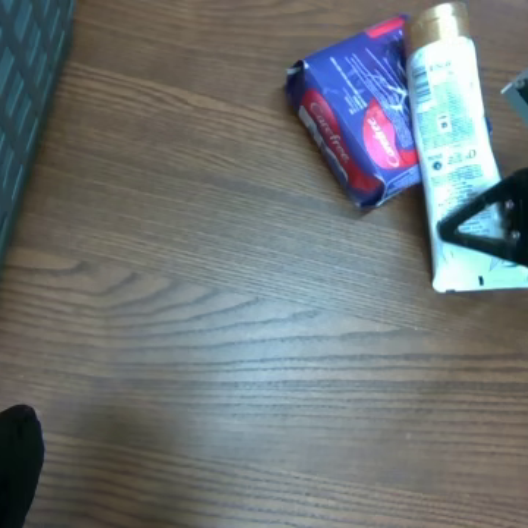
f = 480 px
Prompt: State the up/down offset of the barcode at pixel x=420, y=75 from the gripper's pointing line in the end effector's frame. [centimetres]
Response: Just 4.4 centimeters up.

Prompt: The barcode at pixel x=420, y=75 sideways from the fingers: how far (centimetres)?
Response: Best guess: 9.9 centimeters to the right.

Prompt: I'd like the distance from the camera to the barcode at pixel x=420, y=75. [centimetres]
Response: I'd estimate 34.6 centimeters.

